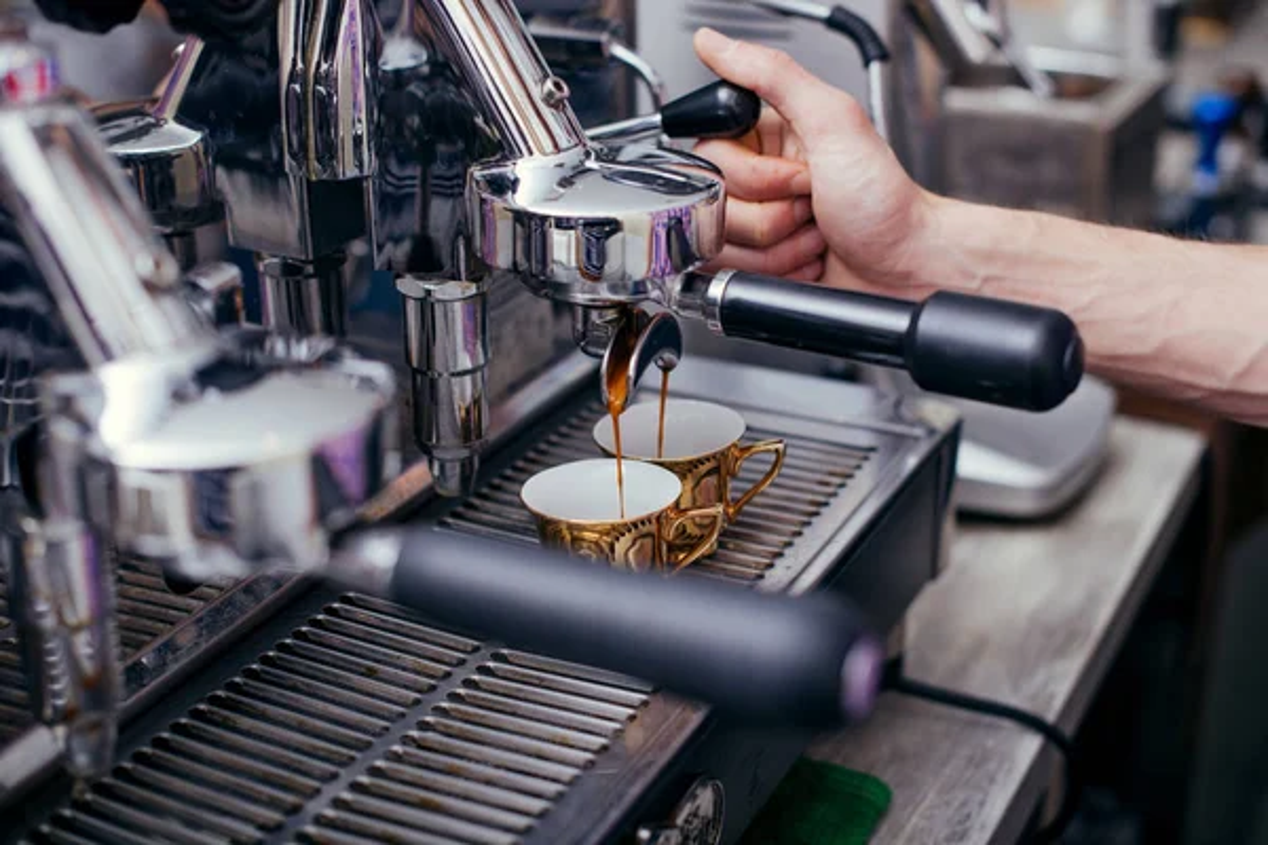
[INFO] true length of the white espresso cup at (x=603, y=522): 7.7 centimetres
